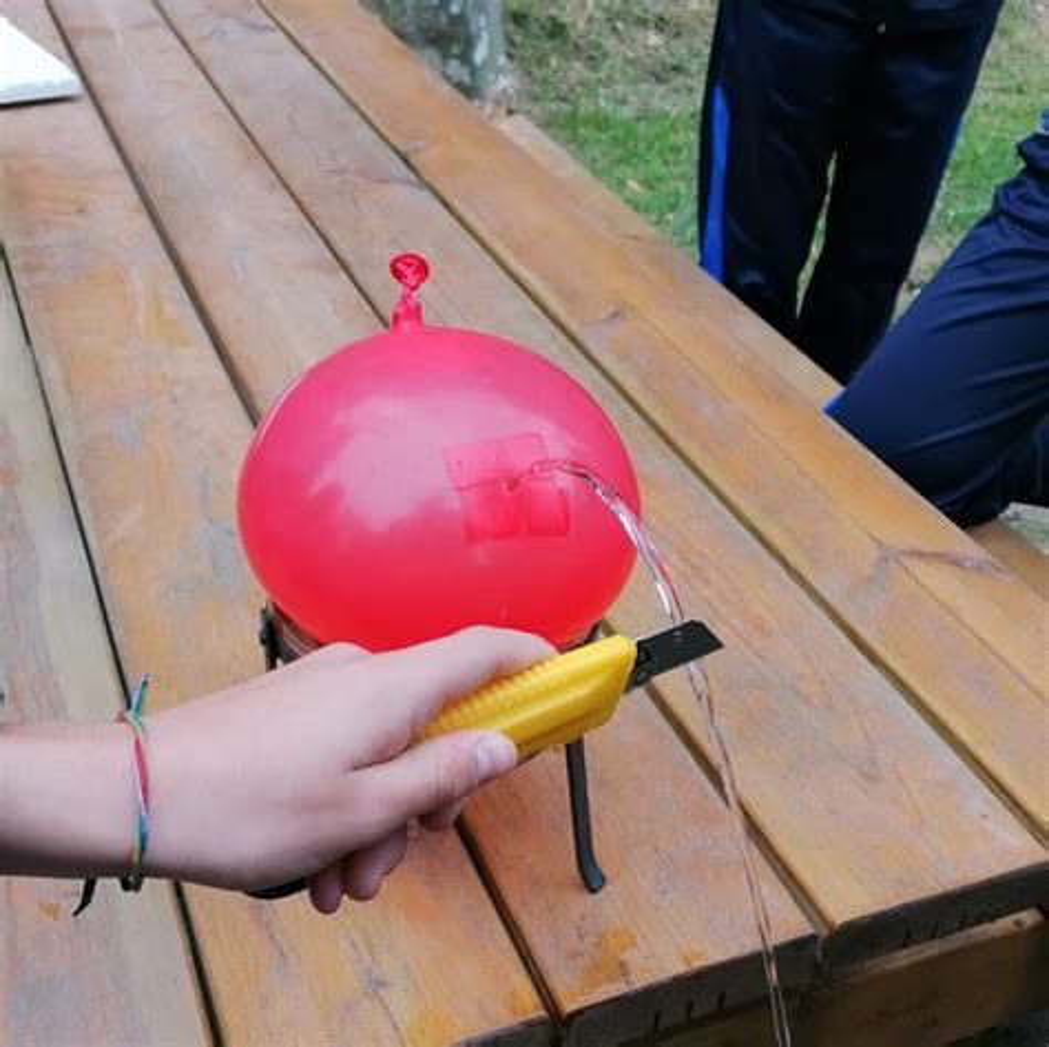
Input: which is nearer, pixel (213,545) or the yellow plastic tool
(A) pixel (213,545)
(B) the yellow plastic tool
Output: (B) the yellow plastic tool
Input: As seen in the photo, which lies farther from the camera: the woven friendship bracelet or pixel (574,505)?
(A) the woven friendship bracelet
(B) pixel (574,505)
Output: (B) pixel (574,505)
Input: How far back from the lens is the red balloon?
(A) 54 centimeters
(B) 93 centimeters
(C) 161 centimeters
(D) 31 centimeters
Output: (B) 93 centimeters
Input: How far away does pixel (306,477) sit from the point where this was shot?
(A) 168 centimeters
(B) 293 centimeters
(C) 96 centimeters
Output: (C) 96 centimeters
